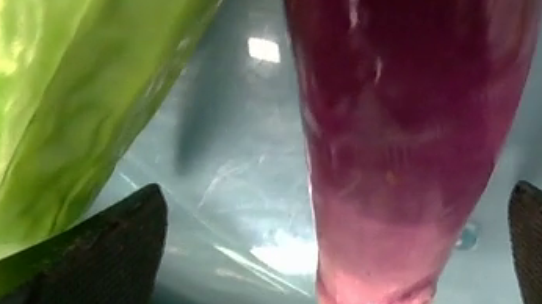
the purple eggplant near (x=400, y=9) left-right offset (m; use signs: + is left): -0.01
